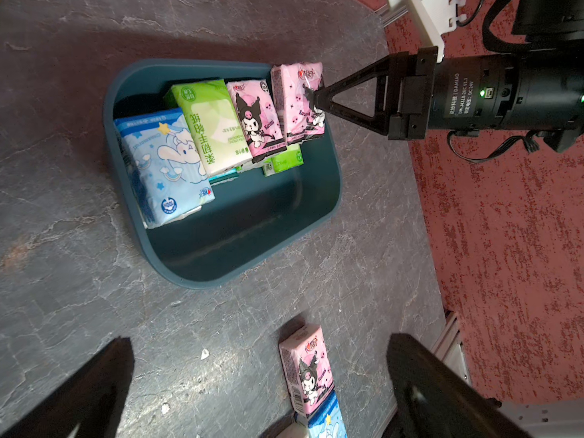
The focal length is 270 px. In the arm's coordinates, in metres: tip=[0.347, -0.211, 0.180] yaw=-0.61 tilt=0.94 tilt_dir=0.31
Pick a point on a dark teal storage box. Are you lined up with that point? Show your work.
Dark teal storage box: pixel (262, 212)
Spot straight below the gripper: (130, 301)
Error right in the picture ≈ 0.138 m
Error up in the picture ≈ 0.084 m
Picture right, in the arm's axes = (cos(yaw), sin(yaw)) = (cos(-0.61), sin(-0.61)) = (0.820, -0.573)
Picture up, in the arm's axes = (-sin(yaw), cos(yaw)) = (0.573, 0.820)
Move = error right · picture right + error up · picture up = 0.138 · (0.820, -0.573) + 0.084 · (0.573, 0.820) = (0.161, -0.010) m
New position = tip + move = (0.347, -0.211) + (0.161, -0.010) = (0.508, -0.221) m
Distance to move = √(0.161² + (-0.010)²) = 0.161 m
Lined up (within 0.02 m)? 0.161 ≥ 0.02, so no
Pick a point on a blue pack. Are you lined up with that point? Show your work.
Blue pack: pixel (161, 157)
Spot straight below the gripper: (130, 301)
Error right in the picture ≈ -0.006 m (measured parallel to the ground, though from here the point appears right of the landing spot)
Error up in the picture ≈ 0.097 m
Picture right, in the arm's axes = (cos(yaw), sin(yaw)) = (cos(-0.61), sin(-0.61)) = (0.820, -0.573)
Picture up, in the arm's axes = (-sin(yaw), cos(yaw)) = (0.573, 0.820)
Move = error right · picture right + error up · picture up = -0.006 · (0.820, -0.573) + 0.097 · (0.573, 0.820) = (0.051, 0.083) m
New position = tip + move = (0.347, -0.211) + (0.051, 0.083) = (0.398, -0.128) m
Distance to move = √(0.051² + 0.083²) = 0.097 m
Lined up (within 0.02 m)? 0.097 ≥ 0.02, so no
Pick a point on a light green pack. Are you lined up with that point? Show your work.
Light green pack: pixel (204, 101)
Spot straight below the gripper: (130, 301)
Error right in the picture ≈ 0.026 m
Error up in the picture ≈ 0.153 m
Picture right, in the arm's axes = (cos(yaw), sin(yaw)) = (cos(-0.61), sin(-0.61)) = (0.820, -0.573)
Picture up, in the arm's axes = (-sin(yaw), cos(yaw)) = (0.573, 0.820)
Move = error right · picture right + error up · picture up = 0.026 · (0.820, -0.573) + 0.153 · (0.573, 0.820) = (0.109, 0.111) m
New position = tip + move = (0.347, -0.211) + (0.109, 0.111) = (0.456, -0.100) m
Distance to move = √(0.109² + 0.111²) = 0.156 m
Lined up (within 0.02 m)? 0.156 ≥ 0.02, so no
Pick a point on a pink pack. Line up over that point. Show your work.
Pink pack: pixel (302, 349)
Spot straight below the gripper: (130, 301)
Error right in the picture ≈ 0.177 m
Error up in the picture ≈ -0.058 m
Picture right, in the arm's axes = (cos(yaw), sin(yaw)) = (cos(-0.61), sin(-0.61)) = (0.820, -0.573)
Picture up, in the arm's axes = (-sin(yaw), cos(yaw)) = (0.573, 0.820)
Move = error right · picture right + error up · picture up = 0.177 · (0.820, -0.573) + (-0.058) · (0.573, 0.820) = (0.112, -0.149) m
New position = tip + move = (0.347, -0.211) + (0.112, -0.149) = (0.459, -0.360) m
Distance to move = √(0.112² + (-0.149)²) = 0.186 m
Lined up before moving (within 0.02 m)? 0.186 ≥ 0.02, so no
